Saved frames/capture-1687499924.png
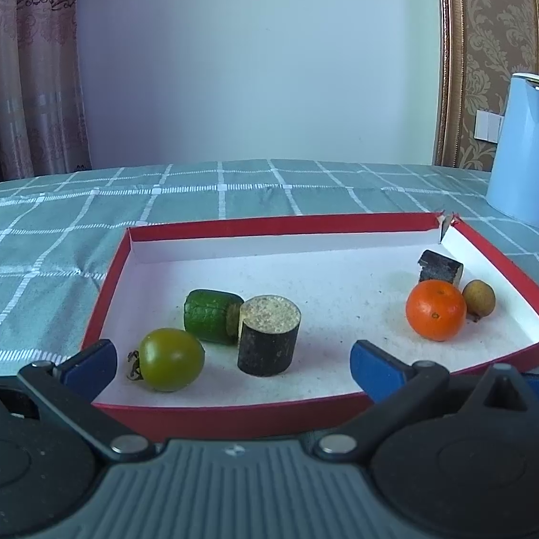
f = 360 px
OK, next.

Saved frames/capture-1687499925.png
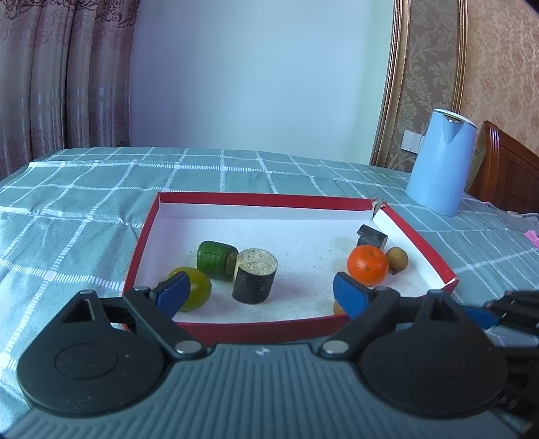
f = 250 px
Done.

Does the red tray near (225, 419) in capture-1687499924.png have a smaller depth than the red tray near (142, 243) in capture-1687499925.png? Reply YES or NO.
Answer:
YES
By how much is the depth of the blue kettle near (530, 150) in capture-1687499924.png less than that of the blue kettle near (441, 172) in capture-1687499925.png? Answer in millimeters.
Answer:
76 mm
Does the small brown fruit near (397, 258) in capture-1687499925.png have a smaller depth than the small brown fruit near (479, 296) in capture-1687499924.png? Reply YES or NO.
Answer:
NO
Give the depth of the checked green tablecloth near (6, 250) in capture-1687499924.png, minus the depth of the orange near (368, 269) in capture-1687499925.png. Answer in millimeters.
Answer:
107 mm
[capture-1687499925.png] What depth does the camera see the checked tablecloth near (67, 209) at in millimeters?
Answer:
277 mm
